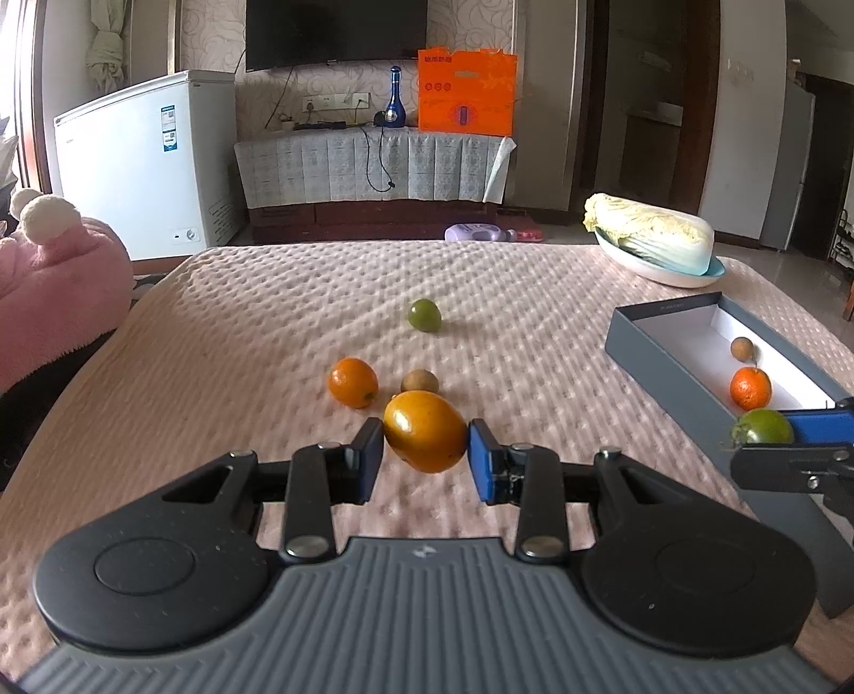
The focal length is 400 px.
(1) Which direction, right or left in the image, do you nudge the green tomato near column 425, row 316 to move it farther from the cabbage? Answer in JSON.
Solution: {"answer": "left"}
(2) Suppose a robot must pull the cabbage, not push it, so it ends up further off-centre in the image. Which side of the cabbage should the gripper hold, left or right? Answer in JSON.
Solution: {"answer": "right"}
